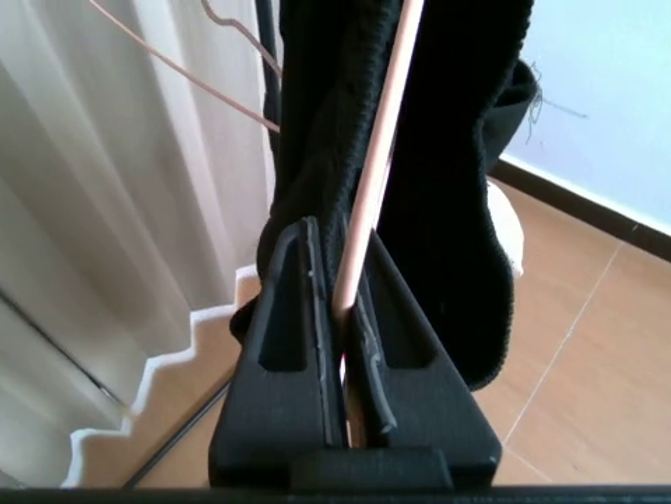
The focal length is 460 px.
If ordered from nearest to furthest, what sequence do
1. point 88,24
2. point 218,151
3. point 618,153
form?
point 88,24 < point 218,151 < point 618,153

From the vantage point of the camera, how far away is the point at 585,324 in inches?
54.18

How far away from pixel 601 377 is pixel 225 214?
3.547 feet

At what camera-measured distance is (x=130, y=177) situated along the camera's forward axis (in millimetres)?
812

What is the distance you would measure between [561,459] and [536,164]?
986 millimetres

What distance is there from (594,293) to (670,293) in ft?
0.696

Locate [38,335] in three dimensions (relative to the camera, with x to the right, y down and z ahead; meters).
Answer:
(-0.557, 0.156, 0.792)

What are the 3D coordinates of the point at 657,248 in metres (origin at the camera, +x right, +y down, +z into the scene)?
(1.004, -0.011, 1.514)

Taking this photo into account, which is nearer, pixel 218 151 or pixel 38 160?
pixel 38 160

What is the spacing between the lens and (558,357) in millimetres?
1308

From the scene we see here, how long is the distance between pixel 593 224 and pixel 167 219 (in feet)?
4.610

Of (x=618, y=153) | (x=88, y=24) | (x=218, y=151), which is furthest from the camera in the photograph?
(x=618, y=153)

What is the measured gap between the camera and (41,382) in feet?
2.802

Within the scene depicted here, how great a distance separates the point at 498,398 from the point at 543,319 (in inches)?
11.84

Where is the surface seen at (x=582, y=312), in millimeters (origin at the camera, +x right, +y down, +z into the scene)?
(719, 180, 1401)

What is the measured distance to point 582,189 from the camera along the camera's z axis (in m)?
1.604

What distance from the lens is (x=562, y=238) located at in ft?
5.234

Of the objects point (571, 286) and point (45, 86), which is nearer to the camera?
point (45, 86)

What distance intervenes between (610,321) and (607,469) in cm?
43.5

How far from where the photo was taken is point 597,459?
1.134 meters

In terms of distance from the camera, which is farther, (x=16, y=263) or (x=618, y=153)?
(x=618, y=153)

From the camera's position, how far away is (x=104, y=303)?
0.926m

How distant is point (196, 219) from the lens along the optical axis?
1.015 m
